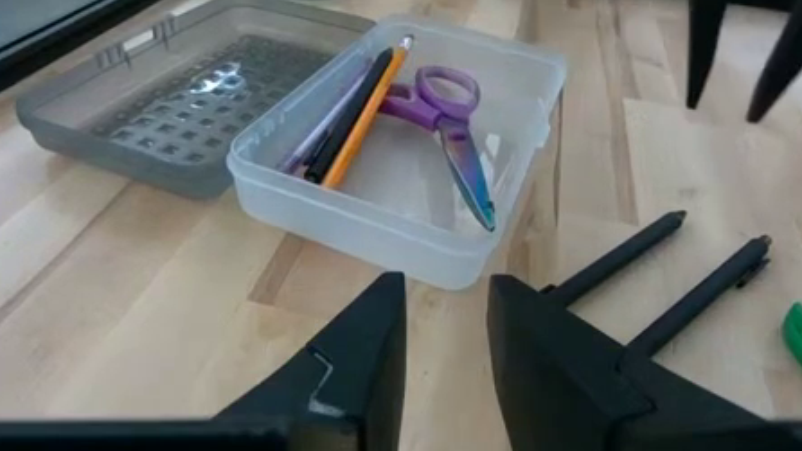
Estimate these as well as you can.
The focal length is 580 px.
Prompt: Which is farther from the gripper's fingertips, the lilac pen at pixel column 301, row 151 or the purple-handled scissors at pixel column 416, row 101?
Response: purple-handled scissors

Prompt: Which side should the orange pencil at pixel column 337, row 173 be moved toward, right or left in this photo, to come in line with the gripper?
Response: right

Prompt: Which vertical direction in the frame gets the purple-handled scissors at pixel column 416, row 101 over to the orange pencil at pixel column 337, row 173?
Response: down

